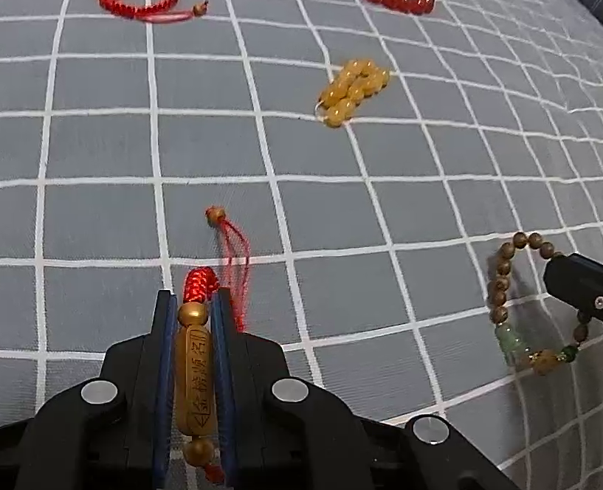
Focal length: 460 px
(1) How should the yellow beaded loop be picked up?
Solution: Grip a few of its beads gently and lift slowly so the string isn't strained.
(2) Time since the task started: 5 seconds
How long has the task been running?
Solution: The task has been running for 5 seconds.
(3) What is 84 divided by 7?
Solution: It is 12.
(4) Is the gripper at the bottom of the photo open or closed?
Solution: Closed around an object.
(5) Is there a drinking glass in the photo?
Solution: No, there isn't.
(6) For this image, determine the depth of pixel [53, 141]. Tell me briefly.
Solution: Roughly 17.3 cm.
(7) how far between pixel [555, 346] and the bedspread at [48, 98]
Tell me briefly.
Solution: Close to 28.7 cm.
